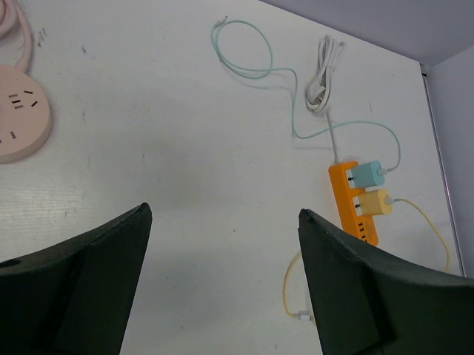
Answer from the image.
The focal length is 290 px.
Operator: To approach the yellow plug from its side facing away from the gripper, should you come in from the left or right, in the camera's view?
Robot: Right
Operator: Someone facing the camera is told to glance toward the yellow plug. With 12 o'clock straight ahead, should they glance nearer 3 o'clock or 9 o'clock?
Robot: 9 o'clock
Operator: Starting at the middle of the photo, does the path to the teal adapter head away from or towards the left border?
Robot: Away from
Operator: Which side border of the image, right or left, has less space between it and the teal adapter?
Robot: Right
